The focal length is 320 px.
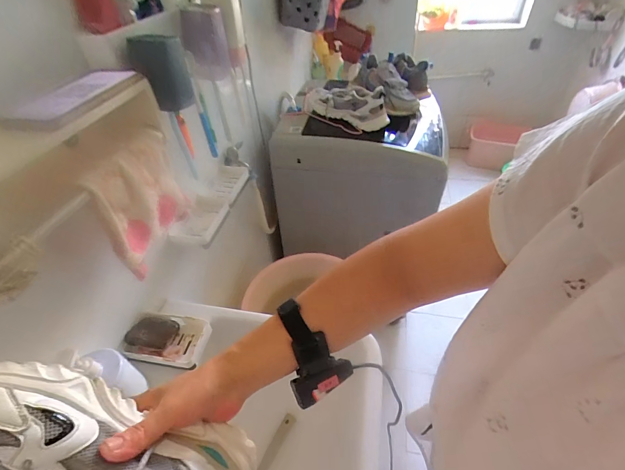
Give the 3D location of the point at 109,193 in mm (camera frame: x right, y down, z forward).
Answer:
(-254, -52, 399)

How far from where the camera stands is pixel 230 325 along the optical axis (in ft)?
2.061

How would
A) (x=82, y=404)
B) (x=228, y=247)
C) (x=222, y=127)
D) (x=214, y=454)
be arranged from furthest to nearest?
(x=228, y=247)
(x=222, y=127)
(x=214, y=454)
(x=82, y=404)

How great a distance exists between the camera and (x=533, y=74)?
42.43 inches

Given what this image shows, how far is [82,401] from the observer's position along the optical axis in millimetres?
266

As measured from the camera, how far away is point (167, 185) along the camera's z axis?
1.681 feet

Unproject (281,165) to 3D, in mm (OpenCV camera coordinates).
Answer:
(-119, -268, 1222)

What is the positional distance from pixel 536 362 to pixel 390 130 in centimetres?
87.6

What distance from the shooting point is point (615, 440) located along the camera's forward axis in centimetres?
18.0

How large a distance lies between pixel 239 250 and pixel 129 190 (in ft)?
2.569

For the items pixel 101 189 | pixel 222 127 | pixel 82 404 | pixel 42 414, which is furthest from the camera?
pixel 222 127

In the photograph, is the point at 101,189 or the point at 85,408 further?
the point at 101,189

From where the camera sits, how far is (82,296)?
60.5 cm

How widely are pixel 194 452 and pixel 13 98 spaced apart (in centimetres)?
98.0

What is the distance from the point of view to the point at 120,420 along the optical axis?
11.16 inches

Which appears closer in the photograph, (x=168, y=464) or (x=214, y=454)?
(x=168, y=464)

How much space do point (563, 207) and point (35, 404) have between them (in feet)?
1.329

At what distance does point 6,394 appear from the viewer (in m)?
0.238

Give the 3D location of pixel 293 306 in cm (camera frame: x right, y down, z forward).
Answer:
(-2.1, 7.9, 35.2)

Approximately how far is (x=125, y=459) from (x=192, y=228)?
496 mm

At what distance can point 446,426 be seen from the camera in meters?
0.328

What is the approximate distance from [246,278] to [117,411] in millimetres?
995
